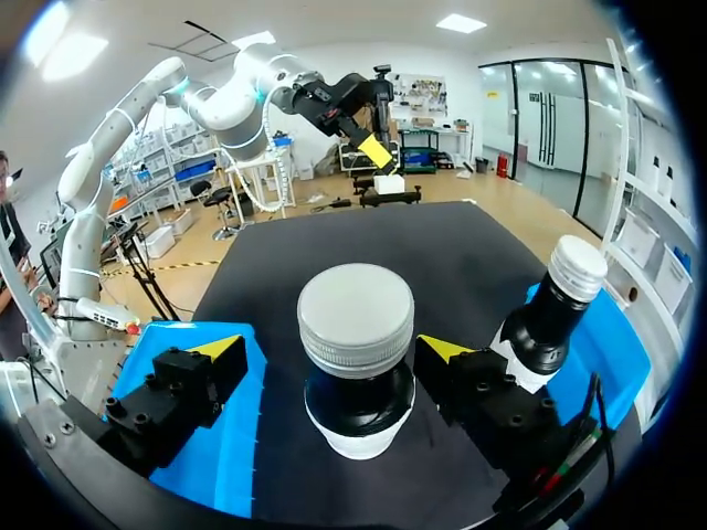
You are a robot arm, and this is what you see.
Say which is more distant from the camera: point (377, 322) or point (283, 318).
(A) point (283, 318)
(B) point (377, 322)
A

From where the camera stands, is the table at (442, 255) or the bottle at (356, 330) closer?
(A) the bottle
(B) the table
A

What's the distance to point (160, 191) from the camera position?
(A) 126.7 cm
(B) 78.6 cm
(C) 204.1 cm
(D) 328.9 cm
D

